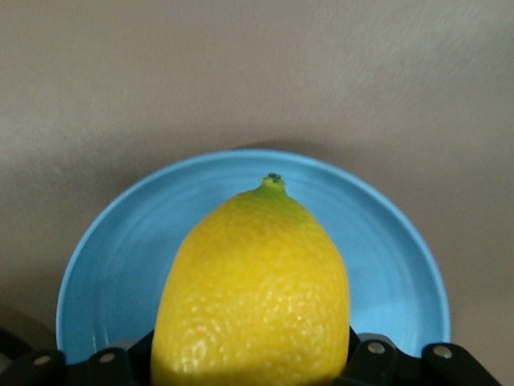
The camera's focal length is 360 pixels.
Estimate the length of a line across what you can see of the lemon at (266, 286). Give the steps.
Actual span ≈ 5.4 cm
Edges: (165, 286), (348, 286)
Span in the image = 348 − 165 = 183 px
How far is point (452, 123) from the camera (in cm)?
18.5
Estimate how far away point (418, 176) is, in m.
0.190
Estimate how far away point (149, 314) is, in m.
0.194
